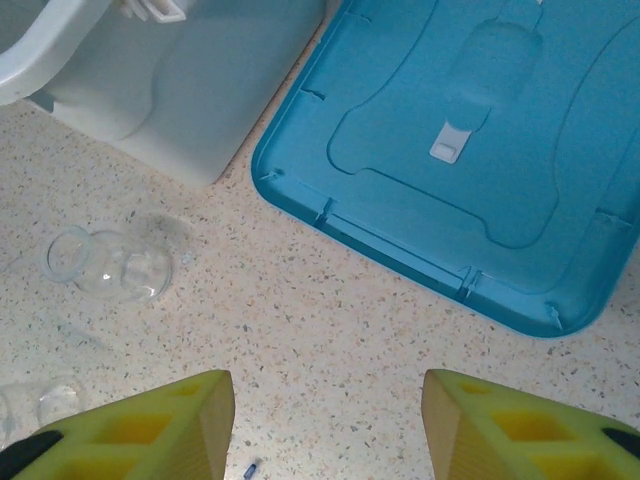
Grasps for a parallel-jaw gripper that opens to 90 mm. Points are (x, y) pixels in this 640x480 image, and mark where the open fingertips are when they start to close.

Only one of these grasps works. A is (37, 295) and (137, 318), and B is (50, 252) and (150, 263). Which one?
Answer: B

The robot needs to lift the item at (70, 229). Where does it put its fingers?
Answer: [[82, 306], [96, 223]]

